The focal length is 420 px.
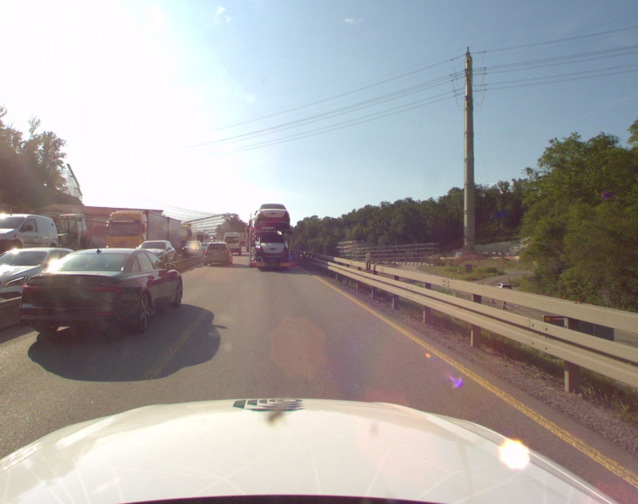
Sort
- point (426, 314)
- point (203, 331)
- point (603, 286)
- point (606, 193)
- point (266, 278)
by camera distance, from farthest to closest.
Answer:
point (606, 193), point (603, 286), point (266, 278), point (426, 314), point (203, 331)

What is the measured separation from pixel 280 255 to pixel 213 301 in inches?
470

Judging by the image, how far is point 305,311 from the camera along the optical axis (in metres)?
9.36

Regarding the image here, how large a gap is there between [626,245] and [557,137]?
122 ft

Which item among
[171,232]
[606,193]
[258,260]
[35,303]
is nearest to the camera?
[35,303]

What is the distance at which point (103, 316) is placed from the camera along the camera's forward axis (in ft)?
17.3

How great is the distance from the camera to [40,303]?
477cm

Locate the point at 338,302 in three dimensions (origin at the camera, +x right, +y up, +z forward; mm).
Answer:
(389, -1249, 10865)

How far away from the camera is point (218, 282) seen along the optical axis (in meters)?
15.9

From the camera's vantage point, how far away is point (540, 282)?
215 ft

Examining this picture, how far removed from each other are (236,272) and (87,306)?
16.0 m

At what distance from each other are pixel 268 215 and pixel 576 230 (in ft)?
132

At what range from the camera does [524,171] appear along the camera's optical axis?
78.5 metres

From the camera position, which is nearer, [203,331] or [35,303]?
[35,303]

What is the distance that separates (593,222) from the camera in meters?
46.3

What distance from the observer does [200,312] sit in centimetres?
904

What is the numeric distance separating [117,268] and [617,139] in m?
77.0

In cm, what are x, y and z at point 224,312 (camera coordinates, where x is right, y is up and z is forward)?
(-210, -129, 898)

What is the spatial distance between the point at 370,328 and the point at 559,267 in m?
58.1

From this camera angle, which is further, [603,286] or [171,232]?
[603,286]

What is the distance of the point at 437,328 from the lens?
8284 mm

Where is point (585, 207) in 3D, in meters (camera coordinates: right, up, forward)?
(32.03, 5.47, 56.96)

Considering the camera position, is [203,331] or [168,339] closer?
[168,339]
